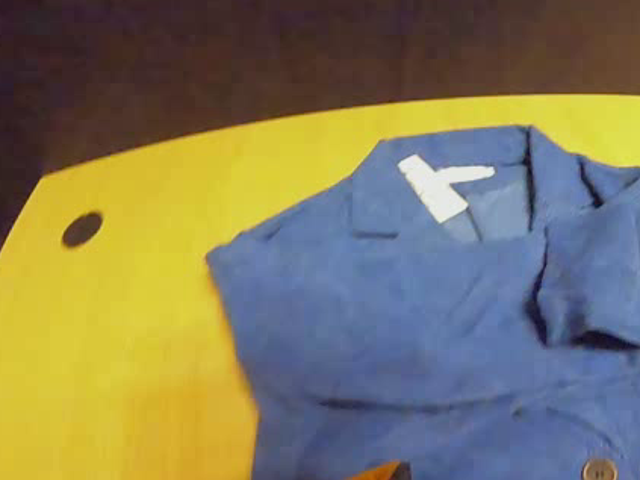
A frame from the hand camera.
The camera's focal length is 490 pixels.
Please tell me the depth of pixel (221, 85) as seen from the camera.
46.9 cm.
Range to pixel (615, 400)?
22.4 cm.
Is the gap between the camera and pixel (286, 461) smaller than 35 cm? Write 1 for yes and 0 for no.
1
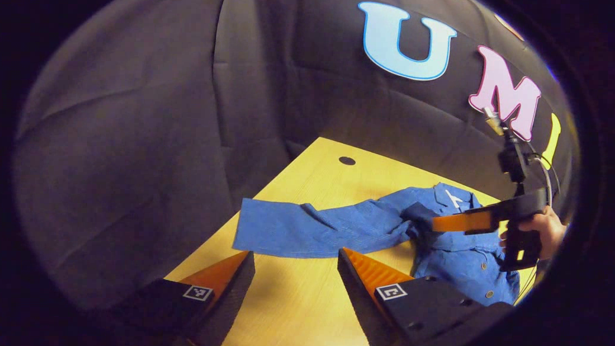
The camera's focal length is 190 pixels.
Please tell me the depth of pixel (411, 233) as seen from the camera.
33.2 cm.
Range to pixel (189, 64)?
37.1 cm.
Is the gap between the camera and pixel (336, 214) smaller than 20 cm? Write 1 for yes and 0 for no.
0
